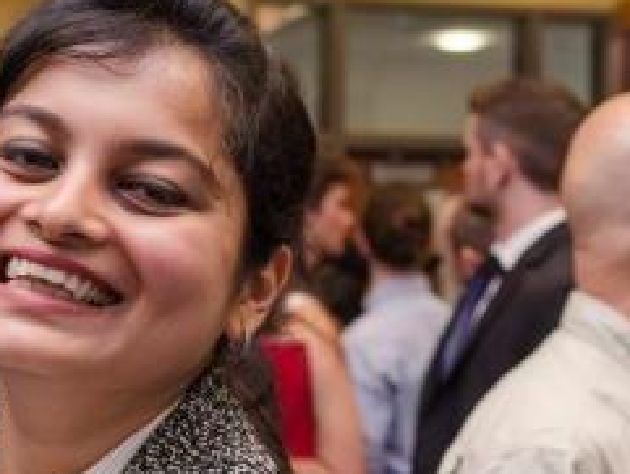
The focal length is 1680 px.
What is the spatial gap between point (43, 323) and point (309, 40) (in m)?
6.64

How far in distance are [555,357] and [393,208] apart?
255 centimetres

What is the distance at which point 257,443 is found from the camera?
1150 millimetres

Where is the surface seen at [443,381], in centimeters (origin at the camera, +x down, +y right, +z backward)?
(27, 24, -316)

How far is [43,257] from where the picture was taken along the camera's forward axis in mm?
1076

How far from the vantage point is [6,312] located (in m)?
1.08

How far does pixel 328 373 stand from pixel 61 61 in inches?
84.9

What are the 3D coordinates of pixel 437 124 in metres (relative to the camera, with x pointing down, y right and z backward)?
(-0.53, 0.58, -7.92)

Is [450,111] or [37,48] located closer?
[37,48]

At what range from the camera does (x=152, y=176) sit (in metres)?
1.08

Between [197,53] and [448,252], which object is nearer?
[197,53]

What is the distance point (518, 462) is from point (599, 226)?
14.2 inches

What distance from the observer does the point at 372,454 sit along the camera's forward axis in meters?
3.97

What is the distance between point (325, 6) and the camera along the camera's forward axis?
7594 millimetres

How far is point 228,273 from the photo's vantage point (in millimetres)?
1142

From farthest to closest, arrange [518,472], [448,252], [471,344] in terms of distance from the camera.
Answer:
[448,252], [471,344], [518,472]

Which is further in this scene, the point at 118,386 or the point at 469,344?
the point at 469,344

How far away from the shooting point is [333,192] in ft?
15.3

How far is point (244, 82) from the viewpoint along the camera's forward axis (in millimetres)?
1161

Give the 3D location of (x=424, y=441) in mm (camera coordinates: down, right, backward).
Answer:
(381, 204, -3147)

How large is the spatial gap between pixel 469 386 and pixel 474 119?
0.67 meters

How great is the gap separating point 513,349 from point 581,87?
17.3ft

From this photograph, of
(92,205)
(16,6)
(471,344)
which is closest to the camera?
(92,205)
